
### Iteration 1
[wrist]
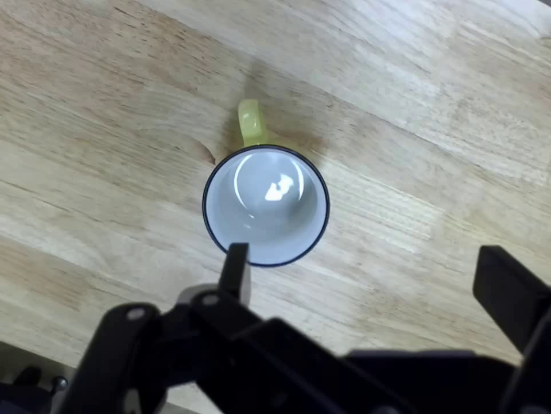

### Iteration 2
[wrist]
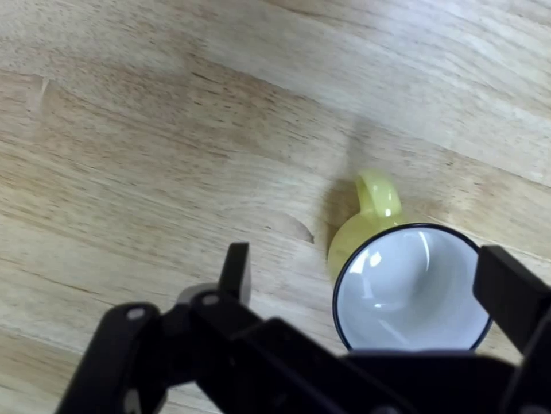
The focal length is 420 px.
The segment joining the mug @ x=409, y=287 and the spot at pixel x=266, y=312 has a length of 11.4 centimetres.
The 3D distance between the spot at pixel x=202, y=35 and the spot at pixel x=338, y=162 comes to 13.2 centimetres.
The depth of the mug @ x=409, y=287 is 31.8 centimetres.
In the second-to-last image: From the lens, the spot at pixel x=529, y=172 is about 38.8 centimetres away.
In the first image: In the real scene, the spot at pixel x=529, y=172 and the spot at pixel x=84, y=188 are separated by 42.0 centimetres, point to point.
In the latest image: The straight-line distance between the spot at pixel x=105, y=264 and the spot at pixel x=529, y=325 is 29.6 centimetres.
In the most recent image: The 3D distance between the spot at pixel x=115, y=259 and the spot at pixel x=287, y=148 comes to 15.9 centimetres.
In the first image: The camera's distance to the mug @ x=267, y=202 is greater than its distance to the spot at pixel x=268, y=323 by 29.5 centimetres.
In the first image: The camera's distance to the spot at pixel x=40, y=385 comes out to 131.7 centimetres.
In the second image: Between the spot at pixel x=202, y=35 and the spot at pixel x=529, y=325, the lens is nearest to the spot at pixel x=529, y=325.
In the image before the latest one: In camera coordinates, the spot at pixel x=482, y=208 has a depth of 39.9 centimetres.
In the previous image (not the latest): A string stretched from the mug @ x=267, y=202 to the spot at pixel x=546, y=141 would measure 26.1 centimetres.
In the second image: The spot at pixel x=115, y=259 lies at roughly 33.2 centimetres from the camera.
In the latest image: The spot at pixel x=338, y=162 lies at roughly 31.3 centimetres from the camera.
